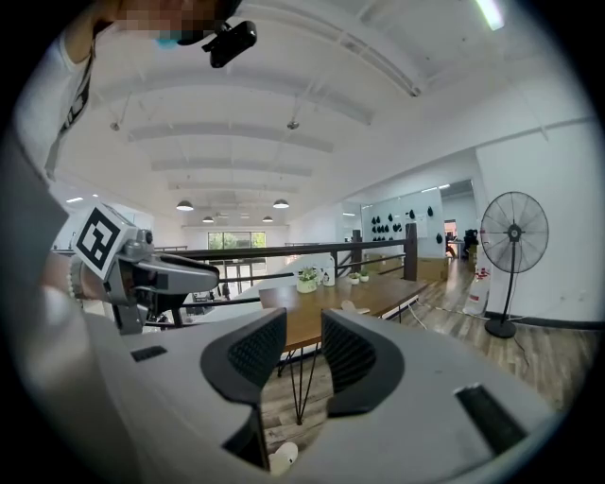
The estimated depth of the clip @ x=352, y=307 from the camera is 23 inches.
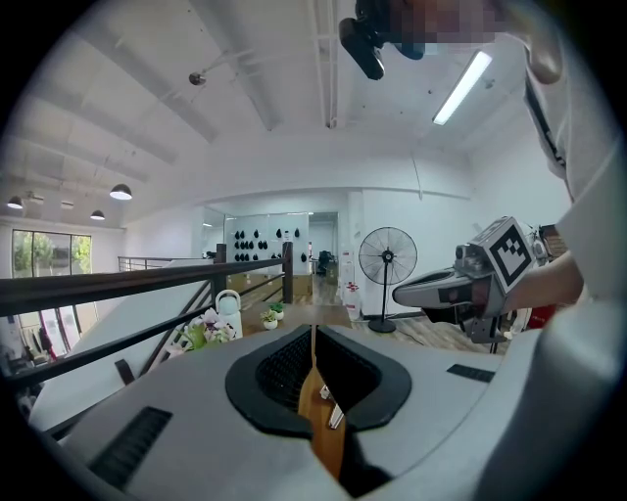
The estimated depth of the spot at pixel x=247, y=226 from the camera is 177 inches.
